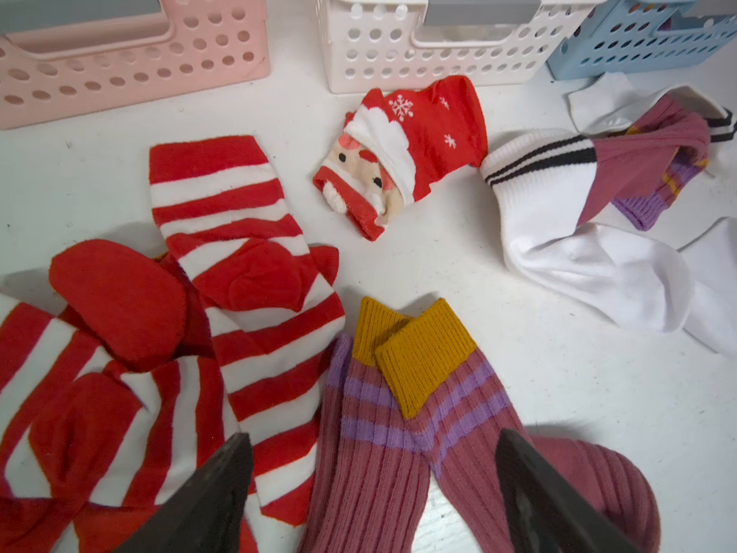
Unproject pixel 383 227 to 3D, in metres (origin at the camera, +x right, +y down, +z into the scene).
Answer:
(0.011, -0.033, 0.225)

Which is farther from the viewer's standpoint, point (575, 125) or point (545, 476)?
point (575, 125)

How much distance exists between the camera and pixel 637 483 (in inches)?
7.10

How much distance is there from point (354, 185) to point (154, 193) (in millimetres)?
128

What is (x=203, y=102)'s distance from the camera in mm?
243

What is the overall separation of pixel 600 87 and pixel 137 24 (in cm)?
37.8

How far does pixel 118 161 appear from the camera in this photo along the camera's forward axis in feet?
0.733

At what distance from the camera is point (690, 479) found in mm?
221

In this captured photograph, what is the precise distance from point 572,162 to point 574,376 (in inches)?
5.69

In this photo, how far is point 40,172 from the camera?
0.703 feet

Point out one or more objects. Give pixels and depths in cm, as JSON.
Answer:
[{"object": "thick mustard cuff", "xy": [422, 355], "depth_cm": 20.0}]

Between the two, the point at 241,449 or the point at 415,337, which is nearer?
the point at 241,449

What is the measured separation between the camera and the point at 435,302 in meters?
0.215

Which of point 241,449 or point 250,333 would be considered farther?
point 250,333

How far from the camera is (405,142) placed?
8.98 inches

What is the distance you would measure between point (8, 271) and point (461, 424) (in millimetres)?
299

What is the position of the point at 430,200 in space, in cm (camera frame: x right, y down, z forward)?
(5.0, -5.7, 24.8)

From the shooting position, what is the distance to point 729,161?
0.266 m
